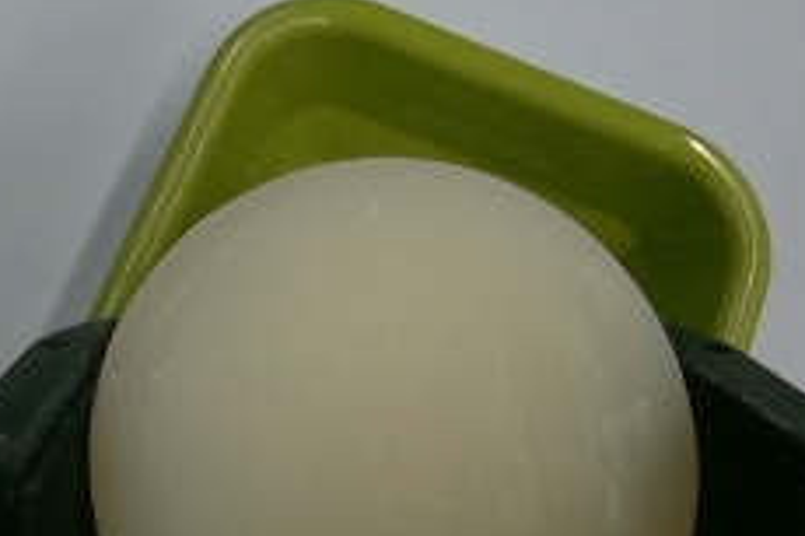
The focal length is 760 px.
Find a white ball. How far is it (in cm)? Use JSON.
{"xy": [393, 429], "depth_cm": 7.2}
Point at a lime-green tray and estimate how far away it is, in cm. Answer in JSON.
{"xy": [337, 82], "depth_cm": 12.9}
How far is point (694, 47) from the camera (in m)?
0.164
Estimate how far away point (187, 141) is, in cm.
11.3
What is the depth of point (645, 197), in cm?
12.6
